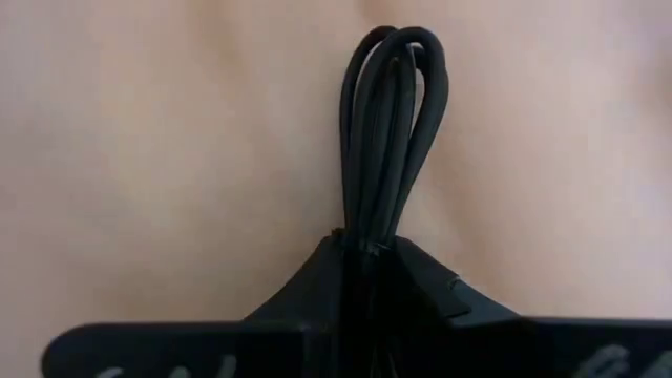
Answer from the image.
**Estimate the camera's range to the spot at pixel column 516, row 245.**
0.120 m

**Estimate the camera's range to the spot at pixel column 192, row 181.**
0.107 m

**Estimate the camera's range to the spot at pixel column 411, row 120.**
0.096 m

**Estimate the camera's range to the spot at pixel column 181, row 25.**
0.112 m

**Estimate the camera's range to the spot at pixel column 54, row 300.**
0.097 m

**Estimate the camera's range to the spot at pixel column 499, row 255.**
0.119 m

